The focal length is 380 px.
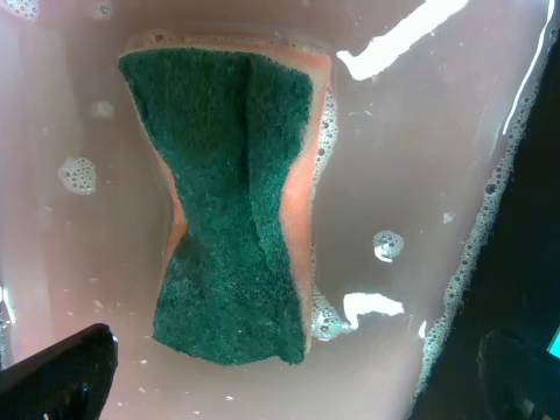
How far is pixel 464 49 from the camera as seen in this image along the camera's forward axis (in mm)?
105

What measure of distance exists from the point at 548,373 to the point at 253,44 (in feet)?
0.34

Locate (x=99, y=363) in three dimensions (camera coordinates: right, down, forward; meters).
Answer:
(-0.042, 0.036, 0.090)

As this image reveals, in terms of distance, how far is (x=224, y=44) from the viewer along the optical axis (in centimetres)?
10.9

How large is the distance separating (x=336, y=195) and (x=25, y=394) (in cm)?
9.3

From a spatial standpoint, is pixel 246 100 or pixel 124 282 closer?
pixel 246 100

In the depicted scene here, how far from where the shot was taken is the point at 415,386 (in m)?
0.15

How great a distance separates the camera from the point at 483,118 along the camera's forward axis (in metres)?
0.11

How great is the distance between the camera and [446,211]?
12.4 centimetres

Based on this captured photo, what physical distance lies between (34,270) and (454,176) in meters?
0.15

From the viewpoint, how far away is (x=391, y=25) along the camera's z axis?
104mm

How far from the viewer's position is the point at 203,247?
0.10 m

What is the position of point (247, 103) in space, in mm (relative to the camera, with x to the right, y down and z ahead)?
(-7, -24, 87)

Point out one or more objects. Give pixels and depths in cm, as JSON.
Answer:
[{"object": "green-topped sponge", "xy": [232, 198], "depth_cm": 9.7}]

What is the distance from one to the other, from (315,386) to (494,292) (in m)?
0.08

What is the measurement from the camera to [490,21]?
10.1cm

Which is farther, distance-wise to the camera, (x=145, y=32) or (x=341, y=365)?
(x=341, y=365)
